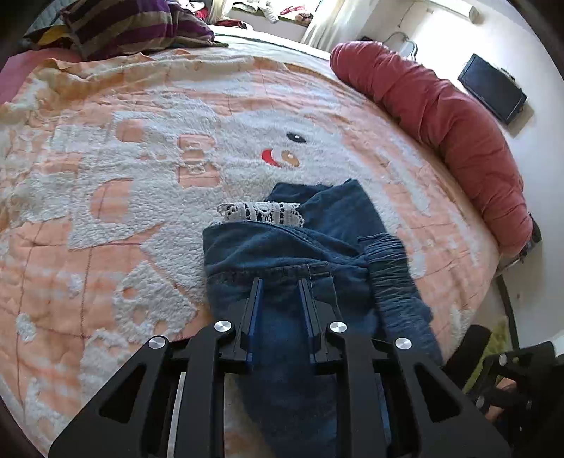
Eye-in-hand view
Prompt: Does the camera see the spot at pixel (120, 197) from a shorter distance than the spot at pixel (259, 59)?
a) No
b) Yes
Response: b

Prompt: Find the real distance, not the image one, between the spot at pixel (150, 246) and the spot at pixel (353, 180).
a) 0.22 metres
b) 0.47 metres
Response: a

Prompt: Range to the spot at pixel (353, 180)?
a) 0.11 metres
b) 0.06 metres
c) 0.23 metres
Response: c

